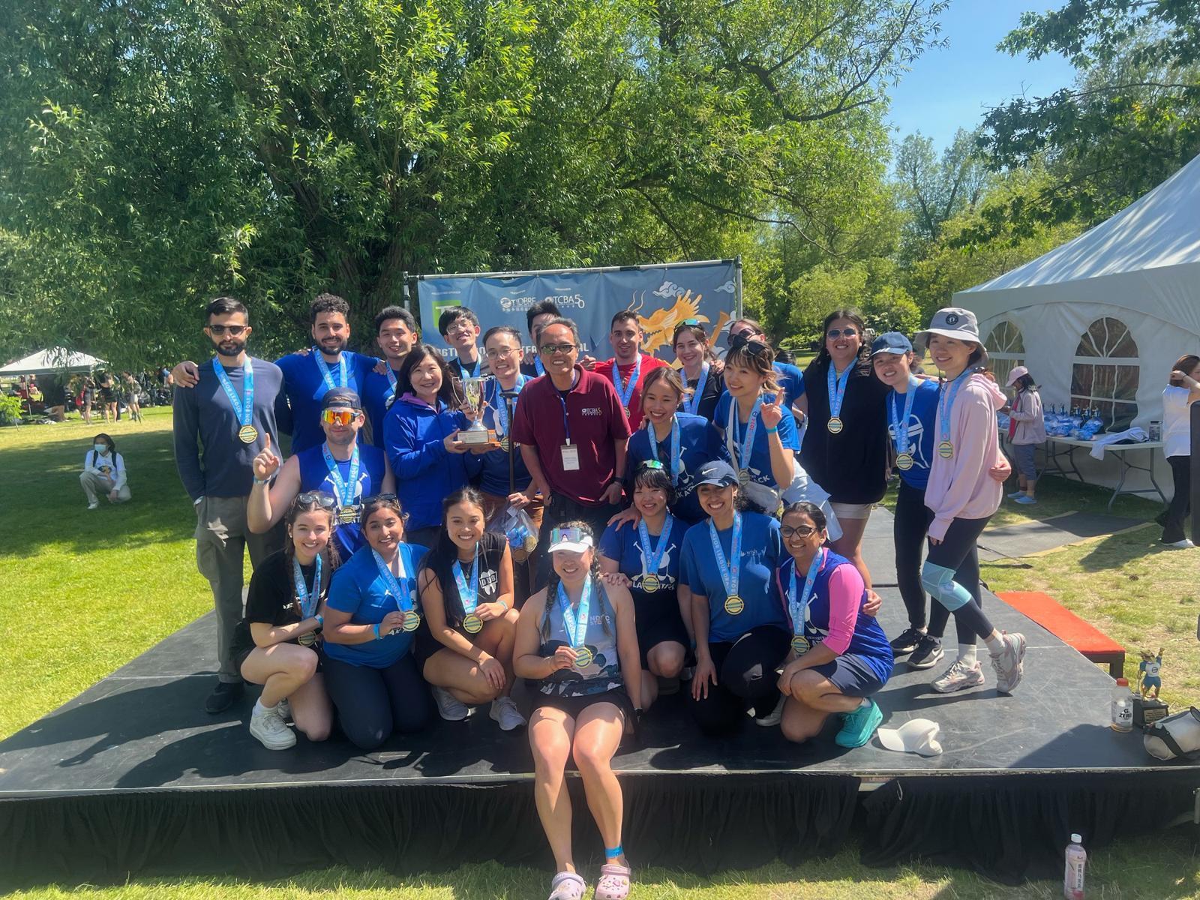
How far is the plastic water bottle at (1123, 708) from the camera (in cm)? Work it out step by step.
Edge pixels: (1122, 677), (1122, 732)
Real size ≈ 23.8 cm
Size in the image = 732 − 677 = 55 px
Focal length ≈ 760 px
Depth = focal length × real size / size in the image = 760 × 23.8 / 55 = 328.9 cm
